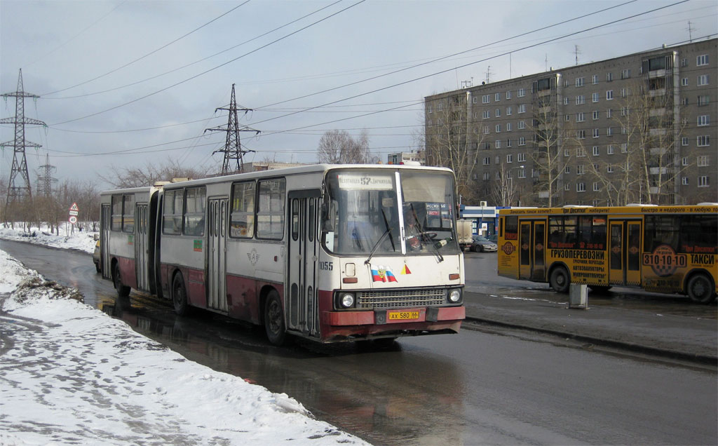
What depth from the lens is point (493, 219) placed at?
2648 inches

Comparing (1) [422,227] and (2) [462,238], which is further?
(2) [462,238]

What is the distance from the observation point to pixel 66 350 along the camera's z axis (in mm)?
9773

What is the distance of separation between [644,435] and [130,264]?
15.4 metres

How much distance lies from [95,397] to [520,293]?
17.1 meters

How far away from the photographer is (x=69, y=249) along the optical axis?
47531 mm

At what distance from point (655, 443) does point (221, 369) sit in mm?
5876

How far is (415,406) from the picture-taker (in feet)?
24.5

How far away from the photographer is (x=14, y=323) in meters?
12.6

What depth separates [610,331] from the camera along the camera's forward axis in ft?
41.4

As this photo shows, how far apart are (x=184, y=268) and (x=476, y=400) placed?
9455 mm

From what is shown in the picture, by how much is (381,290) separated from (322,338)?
1.12 metres

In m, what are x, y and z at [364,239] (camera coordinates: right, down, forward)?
(0.09, 0.25, 9.76)

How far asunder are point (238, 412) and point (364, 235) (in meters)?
3.94

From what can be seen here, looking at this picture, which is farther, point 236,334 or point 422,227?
point 236,334

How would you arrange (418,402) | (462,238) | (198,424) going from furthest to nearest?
(462,238) → (418,402) → (198,424)

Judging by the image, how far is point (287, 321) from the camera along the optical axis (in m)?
10.7

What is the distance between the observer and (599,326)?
1327 centimetres

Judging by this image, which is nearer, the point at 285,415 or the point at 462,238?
the point at 285,415

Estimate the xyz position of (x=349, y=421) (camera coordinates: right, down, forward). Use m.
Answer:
(-0.10, 2.10, 6.88)

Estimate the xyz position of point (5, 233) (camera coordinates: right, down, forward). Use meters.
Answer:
(-37.44, 1.15, 69.19)

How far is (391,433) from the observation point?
6430mm

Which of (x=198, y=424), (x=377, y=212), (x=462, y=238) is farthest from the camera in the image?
(x=462, y=238)
